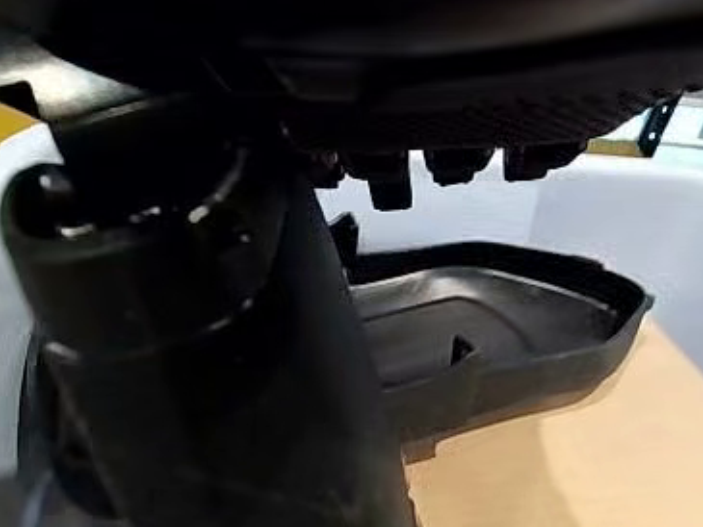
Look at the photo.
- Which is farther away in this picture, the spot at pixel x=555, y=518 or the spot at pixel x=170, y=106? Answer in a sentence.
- As for the spot at pixel x=555, y=518 and the spot at pixel x=170, y=106, the farther away is the spot at pixel x=555, y=518.
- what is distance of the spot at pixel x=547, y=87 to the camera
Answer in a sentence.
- The spot at pixel x=547, y=87 has a depth from the camera of 5.7 cm.
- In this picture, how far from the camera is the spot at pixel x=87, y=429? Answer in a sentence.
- The distance from the camera to the spot at pixel x=87, y=429 is 6.7 cm.
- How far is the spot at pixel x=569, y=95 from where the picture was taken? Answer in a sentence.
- The estimated depth of the spot at pixel x=569, y=95 from the camera is 5.8 cm.
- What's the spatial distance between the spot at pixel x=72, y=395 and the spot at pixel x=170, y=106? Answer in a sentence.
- A string stretched from the spot at pixel x=72, y=395 to the spot at pixel x=170, y=106 would measure 3.3 cm.
